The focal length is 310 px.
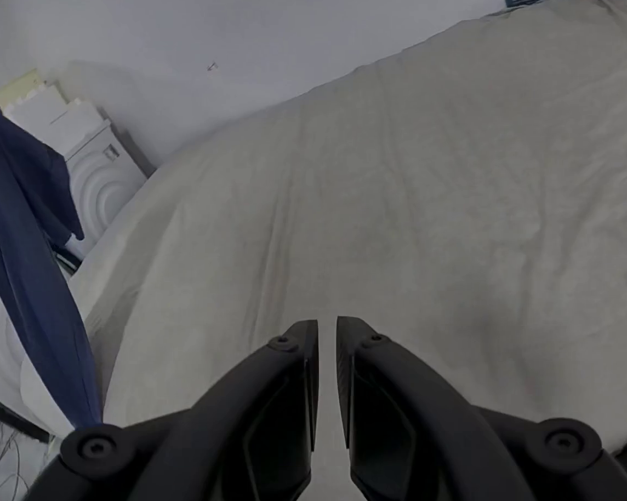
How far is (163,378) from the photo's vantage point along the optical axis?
0.401 metres

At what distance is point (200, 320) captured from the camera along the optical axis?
447 millimetres

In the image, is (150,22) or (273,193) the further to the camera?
(150,22)

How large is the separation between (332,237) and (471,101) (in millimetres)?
364

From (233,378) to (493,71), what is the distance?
0.712 meters

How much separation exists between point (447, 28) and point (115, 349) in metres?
1.361

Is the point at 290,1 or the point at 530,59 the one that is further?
the point at 290,1

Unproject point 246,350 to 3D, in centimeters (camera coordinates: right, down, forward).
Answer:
(-8.1, 12.4, 37.0)

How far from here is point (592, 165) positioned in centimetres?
27.1

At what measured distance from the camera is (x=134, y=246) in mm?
762

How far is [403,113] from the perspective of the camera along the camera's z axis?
0.566 meters

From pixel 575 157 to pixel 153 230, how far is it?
902mm

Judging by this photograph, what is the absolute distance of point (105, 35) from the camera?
0.993m

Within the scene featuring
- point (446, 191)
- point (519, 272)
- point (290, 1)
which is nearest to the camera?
point (519, 272)

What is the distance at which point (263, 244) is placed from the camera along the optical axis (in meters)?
0.497

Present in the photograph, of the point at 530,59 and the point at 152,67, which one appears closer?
the point at 530,59

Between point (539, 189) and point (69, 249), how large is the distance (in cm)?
143.7

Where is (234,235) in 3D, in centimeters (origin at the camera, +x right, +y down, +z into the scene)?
(-14.3, -2.5, 55.6)

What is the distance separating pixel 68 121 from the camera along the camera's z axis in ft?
3.464

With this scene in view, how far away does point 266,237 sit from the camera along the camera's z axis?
50.5cm

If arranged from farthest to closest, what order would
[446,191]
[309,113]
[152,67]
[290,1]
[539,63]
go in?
1. [152,67]
2. [290,1]
3. [309,113]
4. [539,63]
5. [446,191]

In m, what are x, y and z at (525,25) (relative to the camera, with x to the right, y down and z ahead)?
(0.605, -0.605, 0.577)

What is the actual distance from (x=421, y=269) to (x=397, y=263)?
0.102ft
